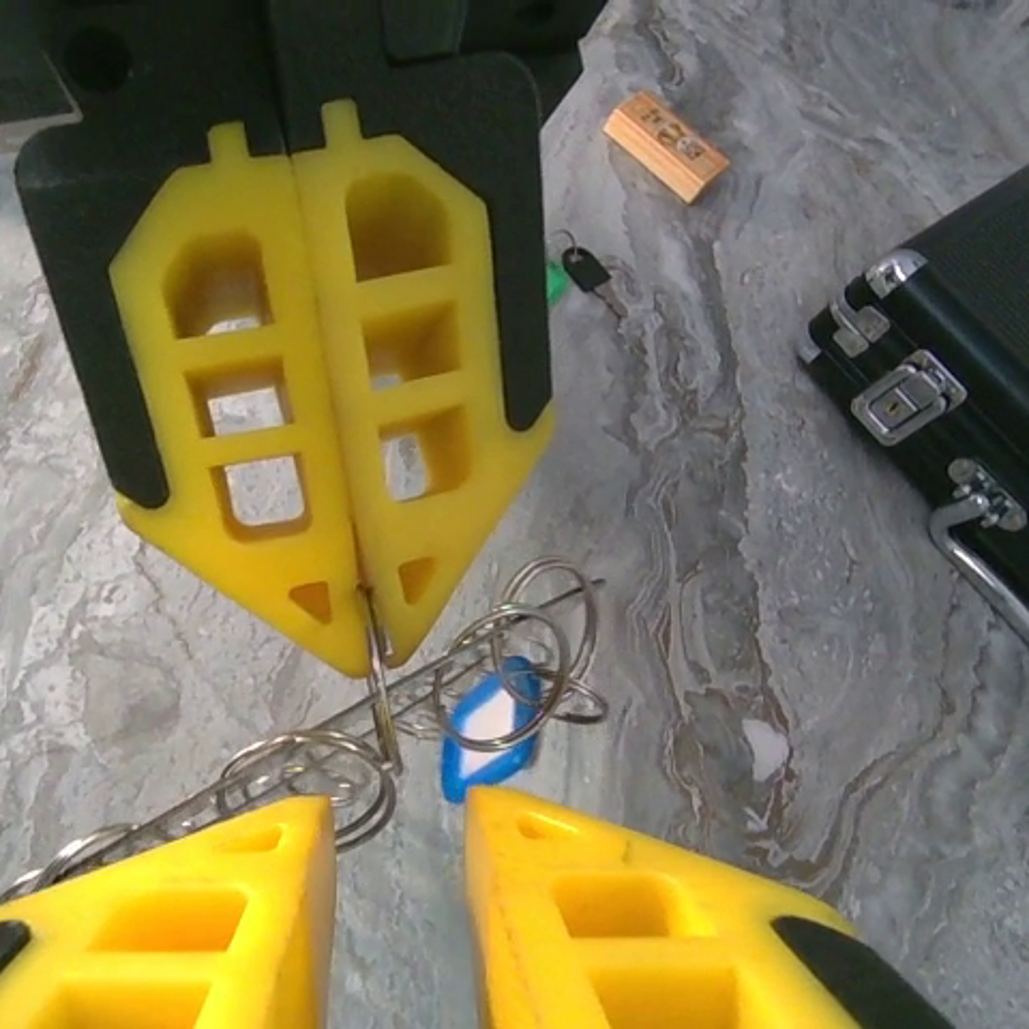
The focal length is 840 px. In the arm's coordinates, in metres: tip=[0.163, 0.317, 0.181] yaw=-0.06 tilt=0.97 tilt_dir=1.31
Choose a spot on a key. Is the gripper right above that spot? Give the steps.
Key: at (584, 266)
Spot straight below the gripper: (235, 919)
Gap right in the picture ~ 0.134 m
Gap up in the picture ~ 0.266 m
Picture right, in the arm's axes = (cos(yaw), sin(yaw)) = (cos(-0.06), sin(-0.06)) = (0.998, -0.060)
Picture up, in the arm's axes = (-sin(yaw), cos(yaw)) = (0.060, 0.998)
Move = gap right * picture right + gap up * picture up = 0.134 * (0.998, -0.060) + 0.266 * (0.060, 0.998) = (0.150, 0.257) m
New position = tip + move = (0.163, 0.317) + (0.150, 0.257) = (0.313, 0.574) m
Distance to move = sqrt(0.150**2 + 0.257**2) = 0.298 m
Lined up (within 0.02 m)? 0.298 >= 0.02, so no
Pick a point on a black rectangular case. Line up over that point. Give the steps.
Black rectangular case: at (944, 348)
Spot straight below the gripper: (235, 919)
Gap right in the picture ~ 0.253 m
Gap up in the picture ~ 0.200 m
Picture right, in the arm's axes = (cos(yaw), sin(yaw)) = (cos(-0.06), sin(-0.06)) = (0.998, -0.060)
Picture up, in the arm's axes = (-sin(yaw), cos(yaw)) = (0.060, 0.998)
Move = gap right * picture right + gap up * picture up = 0.253 * (0.998, -0.060) + 0.200 * (0.060, 0.998) = (0.264, 0.184) m
New position = tip + move = (0.163, 0.317) + (0.264, 0.184) = (0.427, 0.501) m
Distance to move = sqrt(0.264**2 + 0.184**2) = 0.322 m
Lined up before moving (within 0.02 m)? 0.322 >= 0.02, so no
